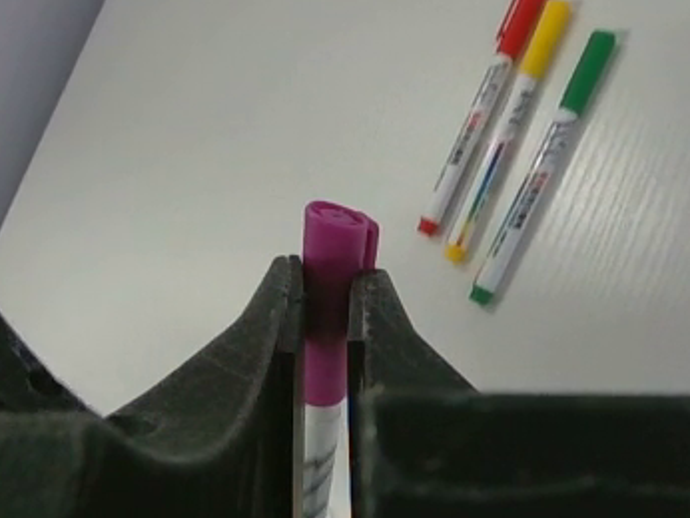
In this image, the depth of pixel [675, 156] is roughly 32.6cm.
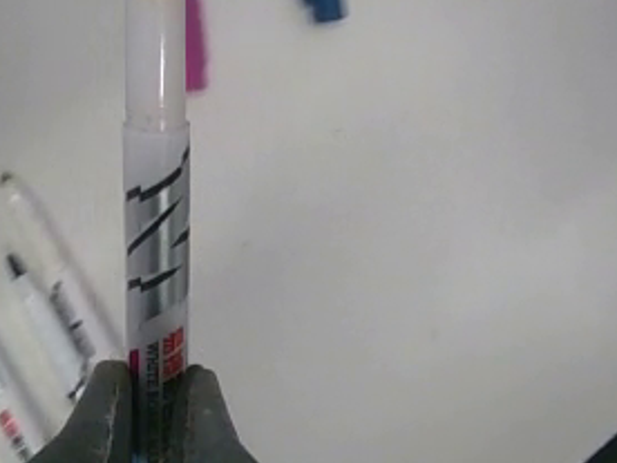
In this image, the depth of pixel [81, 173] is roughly 25.3cm.
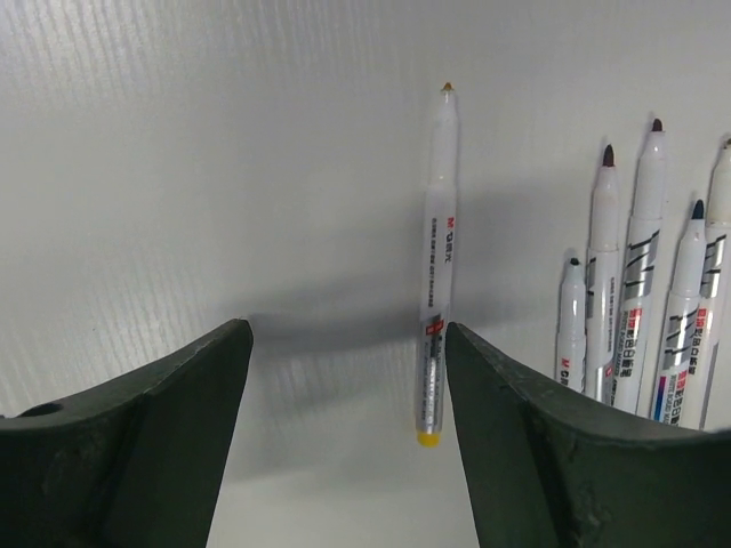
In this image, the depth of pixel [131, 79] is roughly 12.5cm.
